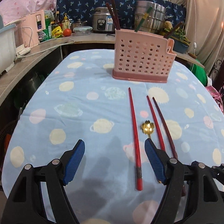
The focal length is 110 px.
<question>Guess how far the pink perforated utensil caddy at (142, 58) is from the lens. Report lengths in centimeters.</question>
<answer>25.3 centimeters or so.</answer>
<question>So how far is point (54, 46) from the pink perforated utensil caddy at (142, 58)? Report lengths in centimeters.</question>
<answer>approx 40.7 centimeters</answer>
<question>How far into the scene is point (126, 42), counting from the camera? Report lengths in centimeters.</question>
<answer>It's 22.0 centimeters away.</answer>
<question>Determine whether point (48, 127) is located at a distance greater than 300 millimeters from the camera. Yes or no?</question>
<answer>No</answer>
